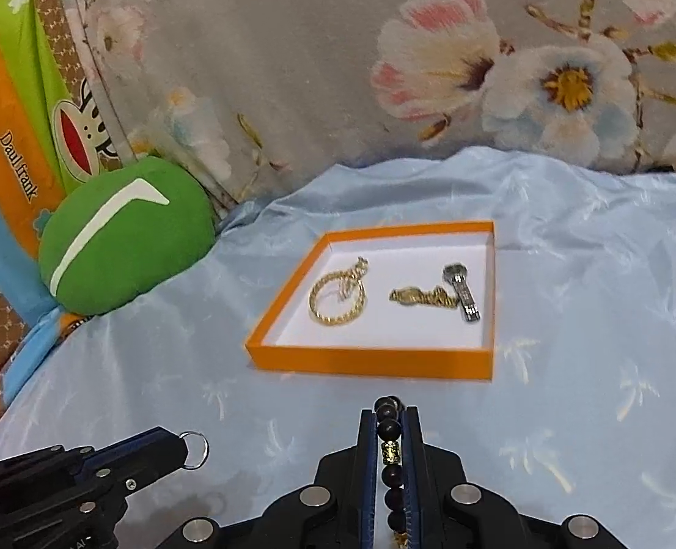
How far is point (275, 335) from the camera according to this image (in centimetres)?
36.4

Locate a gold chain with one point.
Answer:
[421,298]

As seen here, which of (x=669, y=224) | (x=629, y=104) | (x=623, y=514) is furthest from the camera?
(x=629, y=104)

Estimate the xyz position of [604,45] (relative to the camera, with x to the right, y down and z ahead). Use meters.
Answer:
(0.304, -0.301, 0.314)

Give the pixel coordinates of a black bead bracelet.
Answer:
(389, 450)

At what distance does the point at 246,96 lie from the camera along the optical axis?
0.544 meters

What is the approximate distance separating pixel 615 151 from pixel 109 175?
2.851 feet

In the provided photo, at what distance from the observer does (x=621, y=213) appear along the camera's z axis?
13.55 inches

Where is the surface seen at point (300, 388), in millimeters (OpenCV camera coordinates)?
(-32, 93, 301)

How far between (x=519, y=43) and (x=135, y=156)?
0.733 meters

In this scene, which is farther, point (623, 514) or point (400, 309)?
point (400, 309)

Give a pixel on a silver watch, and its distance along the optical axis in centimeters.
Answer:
[464, 298], 33.0 centimeters

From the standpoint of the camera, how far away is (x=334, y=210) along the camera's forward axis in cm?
55.5

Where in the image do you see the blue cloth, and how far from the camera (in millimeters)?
(662, 346), 216 millimeters

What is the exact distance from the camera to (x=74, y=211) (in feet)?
1.874

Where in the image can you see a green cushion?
[124, 236]

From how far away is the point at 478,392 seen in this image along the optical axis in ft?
0.810

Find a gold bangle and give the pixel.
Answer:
[335, 301]

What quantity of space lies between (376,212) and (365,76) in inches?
7.74

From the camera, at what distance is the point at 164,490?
0.239 m

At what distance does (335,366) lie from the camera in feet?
0.973

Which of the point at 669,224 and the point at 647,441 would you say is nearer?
the point at 647,441

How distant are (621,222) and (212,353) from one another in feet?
1.555
